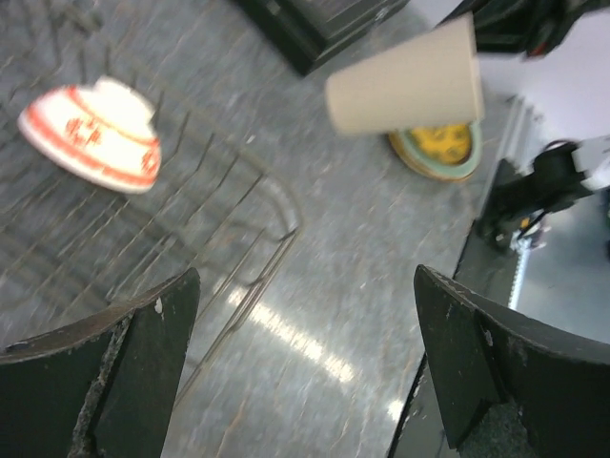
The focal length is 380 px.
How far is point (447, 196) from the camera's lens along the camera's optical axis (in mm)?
611

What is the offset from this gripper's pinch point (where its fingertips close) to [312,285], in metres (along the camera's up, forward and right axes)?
(-0.048, 0.300, 0.004)

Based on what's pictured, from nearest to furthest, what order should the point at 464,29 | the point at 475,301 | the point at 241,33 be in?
1. the point at 475,301
2. the point at 464,29
3. the point at 241,33

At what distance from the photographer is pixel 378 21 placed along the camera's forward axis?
2.005 ft

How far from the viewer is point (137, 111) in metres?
0.319

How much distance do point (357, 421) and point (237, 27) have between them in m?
0.531

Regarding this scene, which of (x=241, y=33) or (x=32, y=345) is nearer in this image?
(x=32, y=345)

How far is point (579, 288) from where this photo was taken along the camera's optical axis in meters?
0.704

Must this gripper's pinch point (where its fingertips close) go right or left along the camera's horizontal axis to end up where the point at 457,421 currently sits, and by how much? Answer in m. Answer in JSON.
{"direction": "right", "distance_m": 0.044}

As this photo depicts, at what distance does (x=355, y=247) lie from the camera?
496mm

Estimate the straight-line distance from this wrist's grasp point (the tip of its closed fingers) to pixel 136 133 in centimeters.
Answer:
23.8

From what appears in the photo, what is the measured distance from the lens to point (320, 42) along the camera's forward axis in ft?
1.582

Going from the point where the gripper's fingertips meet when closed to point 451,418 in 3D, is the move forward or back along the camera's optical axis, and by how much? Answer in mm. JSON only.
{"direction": "back", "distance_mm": 38}

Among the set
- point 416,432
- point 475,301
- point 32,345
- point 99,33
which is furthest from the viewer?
point 416,432

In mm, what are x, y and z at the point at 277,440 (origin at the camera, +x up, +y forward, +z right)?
(-215, 380, -33)

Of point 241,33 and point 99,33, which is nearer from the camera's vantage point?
point 99,33

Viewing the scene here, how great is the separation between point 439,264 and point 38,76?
545mm

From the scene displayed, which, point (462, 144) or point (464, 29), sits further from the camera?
point (462, 144)

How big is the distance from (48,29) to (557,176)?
675mm

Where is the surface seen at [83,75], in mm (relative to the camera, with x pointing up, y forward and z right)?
(166, 397, -244)

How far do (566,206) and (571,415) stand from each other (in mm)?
614

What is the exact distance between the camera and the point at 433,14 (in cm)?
74.7

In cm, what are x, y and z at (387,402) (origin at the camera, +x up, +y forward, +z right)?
(-20.8, 45.1, 9.3)

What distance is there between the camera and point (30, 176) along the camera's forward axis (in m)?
0.347

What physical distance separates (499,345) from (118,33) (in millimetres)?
506

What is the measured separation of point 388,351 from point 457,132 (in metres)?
0.385

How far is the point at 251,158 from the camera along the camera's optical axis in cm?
46.2
